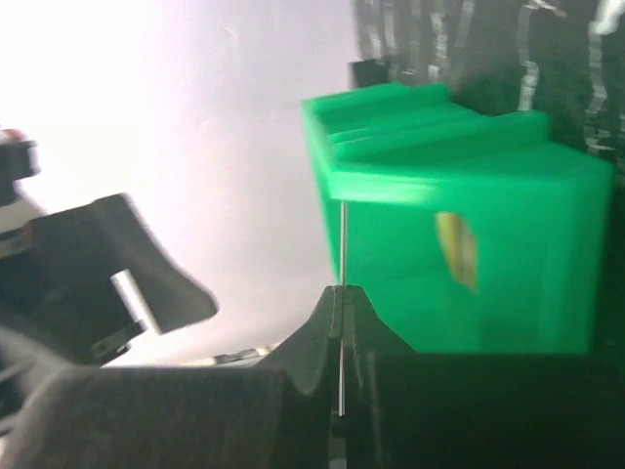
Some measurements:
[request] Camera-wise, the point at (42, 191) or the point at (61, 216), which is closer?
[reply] The point at (61, 216).
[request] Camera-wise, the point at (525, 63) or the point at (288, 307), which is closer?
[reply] The point at (525, 63).
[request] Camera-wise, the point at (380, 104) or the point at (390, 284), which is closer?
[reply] The point at (380, 104).
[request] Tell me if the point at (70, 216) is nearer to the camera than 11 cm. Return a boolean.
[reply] False
